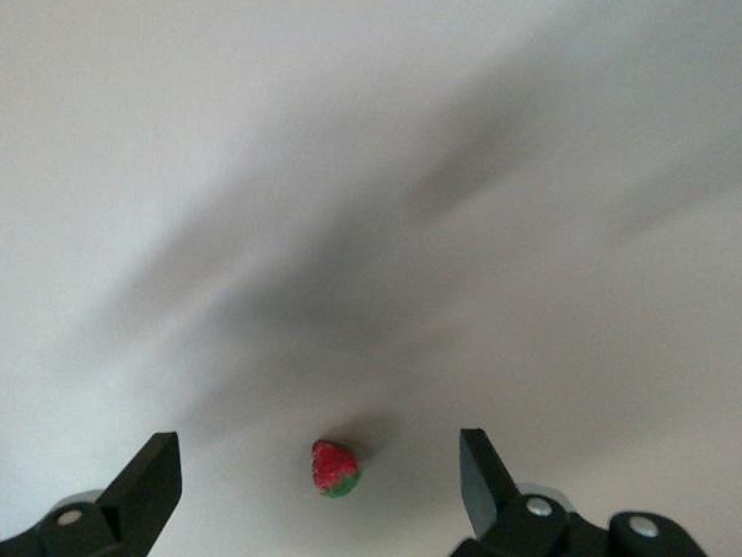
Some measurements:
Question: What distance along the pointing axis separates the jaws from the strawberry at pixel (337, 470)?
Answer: 0.122m

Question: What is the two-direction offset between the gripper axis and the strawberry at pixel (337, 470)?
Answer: right 0.003m, down 0.083m

